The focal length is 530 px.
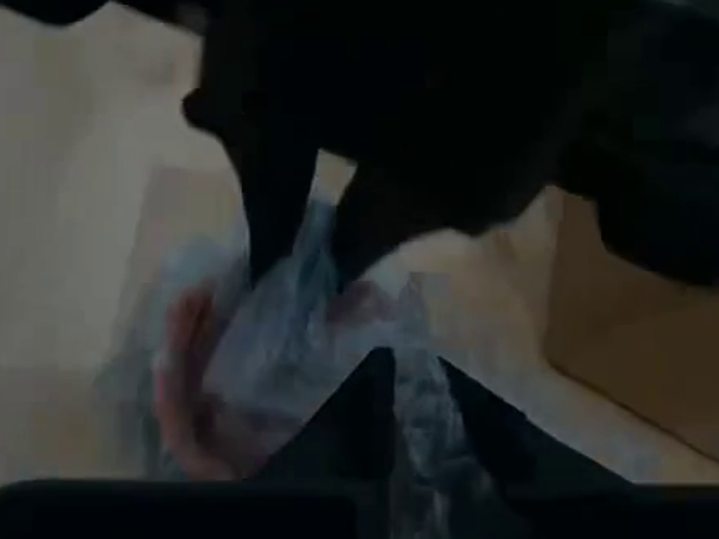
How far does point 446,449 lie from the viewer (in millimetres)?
74

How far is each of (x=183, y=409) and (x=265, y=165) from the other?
0.072m

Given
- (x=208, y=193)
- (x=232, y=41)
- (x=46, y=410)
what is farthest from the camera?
(x=208, y=193)

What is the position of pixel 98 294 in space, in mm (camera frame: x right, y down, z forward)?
(-127, 12, 254)

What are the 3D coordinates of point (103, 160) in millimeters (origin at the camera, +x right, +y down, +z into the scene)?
(-146, -62, 299)

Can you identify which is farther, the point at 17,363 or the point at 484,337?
the point at 484,337

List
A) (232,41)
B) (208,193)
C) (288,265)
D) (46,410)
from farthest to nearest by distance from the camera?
(208,193)
(46,410)
(288,265)
(232,41)

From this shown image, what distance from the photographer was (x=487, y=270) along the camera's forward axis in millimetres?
376

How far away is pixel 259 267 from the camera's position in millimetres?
146

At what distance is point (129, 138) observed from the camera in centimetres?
31.5

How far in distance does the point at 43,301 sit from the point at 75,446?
2.82 inches

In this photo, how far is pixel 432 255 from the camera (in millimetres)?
362

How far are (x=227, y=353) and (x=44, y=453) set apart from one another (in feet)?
0.393

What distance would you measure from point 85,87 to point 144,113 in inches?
1.49

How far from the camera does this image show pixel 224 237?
0.303 metres

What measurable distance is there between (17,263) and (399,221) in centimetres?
20.8

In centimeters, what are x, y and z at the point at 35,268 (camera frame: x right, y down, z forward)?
(-15.6, 0.0, 24.9)

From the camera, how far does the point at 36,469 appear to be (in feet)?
0.666

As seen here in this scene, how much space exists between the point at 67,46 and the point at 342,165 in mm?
194

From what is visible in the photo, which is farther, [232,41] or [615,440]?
[615,440]

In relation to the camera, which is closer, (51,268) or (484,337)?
(51,268)

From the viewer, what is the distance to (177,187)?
12.16 inches

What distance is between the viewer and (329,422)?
0.071 metres
